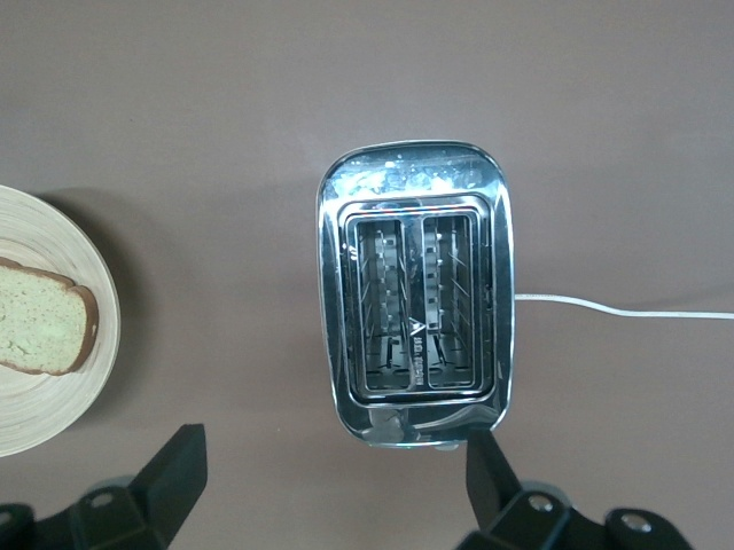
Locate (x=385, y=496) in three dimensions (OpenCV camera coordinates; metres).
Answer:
(0.021, 0.287, 0.575)

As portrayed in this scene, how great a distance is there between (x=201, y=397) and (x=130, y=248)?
20.7cm

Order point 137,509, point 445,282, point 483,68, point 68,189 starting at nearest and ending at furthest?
point 137,509 → point 445,282 → point 483,68 → point 68,189

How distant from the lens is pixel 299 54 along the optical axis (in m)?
0.500

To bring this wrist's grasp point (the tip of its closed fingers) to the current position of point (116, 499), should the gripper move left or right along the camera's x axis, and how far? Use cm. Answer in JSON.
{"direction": "left", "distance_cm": 5.1}

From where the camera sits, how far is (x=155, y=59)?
508mm

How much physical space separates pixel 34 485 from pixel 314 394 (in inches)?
16.17

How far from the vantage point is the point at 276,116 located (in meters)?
0.511

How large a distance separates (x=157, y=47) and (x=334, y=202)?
13.46 inches

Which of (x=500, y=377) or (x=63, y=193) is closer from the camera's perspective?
(x=500, y=377)

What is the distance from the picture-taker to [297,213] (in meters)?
0.526

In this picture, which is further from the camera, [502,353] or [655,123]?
[655,123]

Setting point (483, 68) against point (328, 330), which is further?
point (483, 68)

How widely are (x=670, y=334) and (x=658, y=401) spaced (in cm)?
8.6

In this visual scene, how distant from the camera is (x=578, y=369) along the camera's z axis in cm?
54.0

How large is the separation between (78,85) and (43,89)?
44 millimetres

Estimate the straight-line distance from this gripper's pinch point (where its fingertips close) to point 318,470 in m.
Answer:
0.456

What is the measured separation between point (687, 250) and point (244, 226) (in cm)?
52.2

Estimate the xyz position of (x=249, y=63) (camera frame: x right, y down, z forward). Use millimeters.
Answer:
(-138, -244, 504)

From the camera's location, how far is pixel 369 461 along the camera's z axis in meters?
0.568

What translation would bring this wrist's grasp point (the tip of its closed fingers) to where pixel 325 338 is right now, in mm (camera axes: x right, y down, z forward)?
(-26, -9, 198)

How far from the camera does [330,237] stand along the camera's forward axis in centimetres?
34.7

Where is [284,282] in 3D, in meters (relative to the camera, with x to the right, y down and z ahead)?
(-0.103, 0.007, 0.539)

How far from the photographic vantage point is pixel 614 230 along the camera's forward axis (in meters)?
0.514

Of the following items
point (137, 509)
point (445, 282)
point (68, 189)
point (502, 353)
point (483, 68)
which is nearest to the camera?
point (137, 509)

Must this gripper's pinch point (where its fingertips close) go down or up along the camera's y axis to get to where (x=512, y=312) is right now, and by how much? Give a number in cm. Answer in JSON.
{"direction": "up", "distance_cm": 3.1}

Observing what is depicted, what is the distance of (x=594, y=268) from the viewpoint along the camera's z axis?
0.521 m
